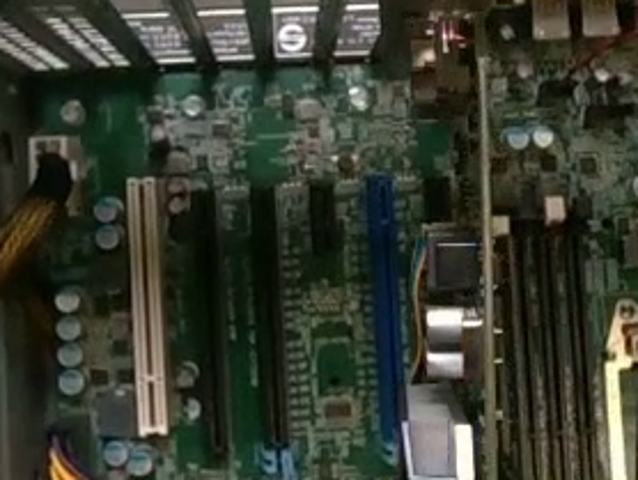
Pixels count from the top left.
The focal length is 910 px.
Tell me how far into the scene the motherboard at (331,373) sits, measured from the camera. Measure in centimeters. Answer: Approximately 32.2 cm.
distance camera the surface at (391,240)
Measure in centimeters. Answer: The surface at (391,240) sits about 32.0 cm away.
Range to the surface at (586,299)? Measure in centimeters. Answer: I'd say 32.2 cm.
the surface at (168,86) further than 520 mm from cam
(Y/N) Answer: N
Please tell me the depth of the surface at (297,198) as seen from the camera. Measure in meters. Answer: The depth is 0.322 m.
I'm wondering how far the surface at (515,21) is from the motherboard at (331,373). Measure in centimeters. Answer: Roughly 14.2 cm.
